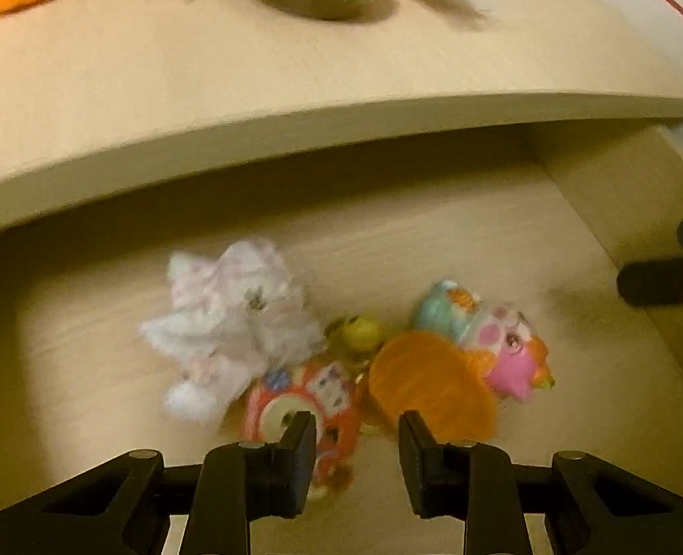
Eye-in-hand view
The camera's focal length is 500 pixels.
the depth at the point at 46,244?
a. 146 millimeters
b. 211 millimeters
b
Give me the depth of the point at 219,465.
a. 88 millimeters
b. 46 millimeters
a
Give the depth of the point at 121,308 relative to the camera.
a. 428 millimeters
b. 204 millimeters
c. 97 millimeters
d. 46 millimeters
b
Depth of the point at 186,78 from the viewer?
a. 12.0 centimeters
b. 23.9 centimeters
a
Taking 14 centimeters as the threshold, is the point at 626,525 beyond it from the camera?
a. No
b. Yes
a
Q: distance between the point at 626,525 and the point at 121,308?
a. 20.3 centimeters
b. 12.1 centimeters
a
